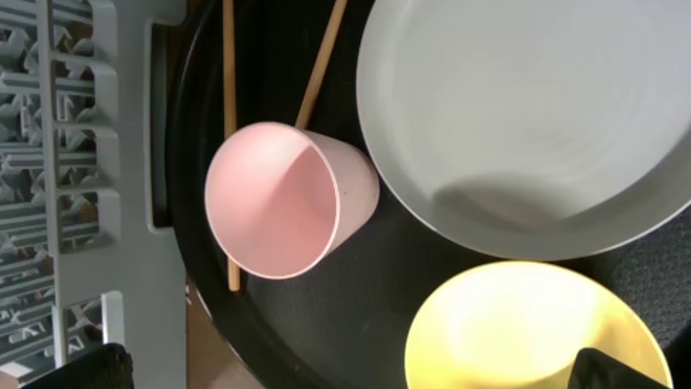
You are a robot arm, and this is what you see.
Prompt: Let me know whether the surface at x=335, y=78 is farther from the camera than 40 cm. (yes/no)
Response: no

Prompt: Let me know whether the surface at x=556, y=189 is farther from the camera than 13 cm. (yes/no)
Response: yes

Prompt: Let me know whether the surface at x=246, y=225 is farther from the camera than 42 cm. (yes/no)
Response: no

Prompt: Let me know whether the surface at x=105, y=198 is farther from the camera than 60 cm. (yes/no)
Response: no

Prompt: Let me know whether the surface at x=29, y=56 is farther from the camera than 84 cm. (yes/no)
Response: no

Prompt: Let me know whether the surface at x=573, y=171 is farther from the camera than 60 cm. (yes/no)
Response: no

